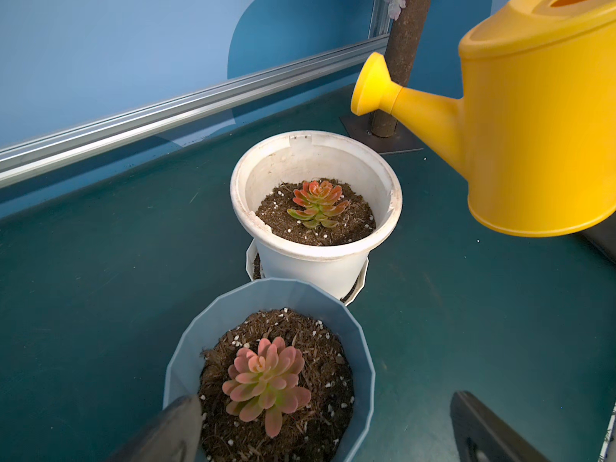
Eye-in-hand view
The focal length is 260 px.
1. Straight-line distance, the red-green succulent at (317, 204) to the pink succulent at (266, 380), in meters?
~0.161 meters
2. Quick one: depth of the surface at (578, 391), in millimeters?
~275 millimeters
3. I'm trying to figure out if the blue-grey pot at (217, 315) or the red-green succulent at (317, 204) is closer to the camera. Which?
the blue-grey pot
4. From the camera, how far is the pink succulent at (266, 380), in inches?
~7.2 inches
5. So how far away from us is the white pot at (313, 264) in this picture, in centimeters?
~21.9 centimeters
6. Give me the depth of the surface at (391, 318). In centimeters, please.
~32.2 centimeters
